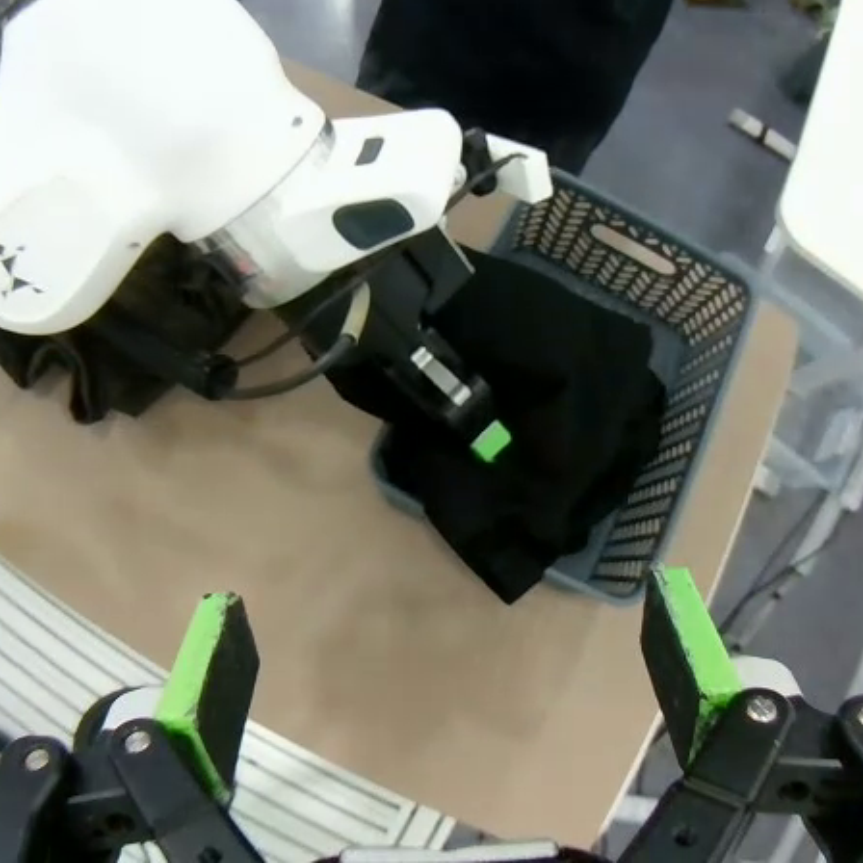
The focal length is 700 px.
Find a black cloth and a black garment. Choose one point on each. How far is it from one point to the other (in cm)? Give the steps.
Black cloth: pixel (563, 361), depth: about 50.9 cm
Black garment: pixel (524, 35), depth: about 69.2 cm
Difference in the image plane: about 37.8 cm
Depth difference = 69.2 - 50.9 = 18.3 cm
Straight-line distance = sqrt(difference in the image plane^2 + depth difference^2) = sqrt(37.8^2 + 18.3^2) = 42.0 cm
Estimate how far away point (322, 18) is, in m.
1.795
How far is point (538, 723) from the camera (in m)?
0.566
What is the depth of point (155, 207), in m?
0.238
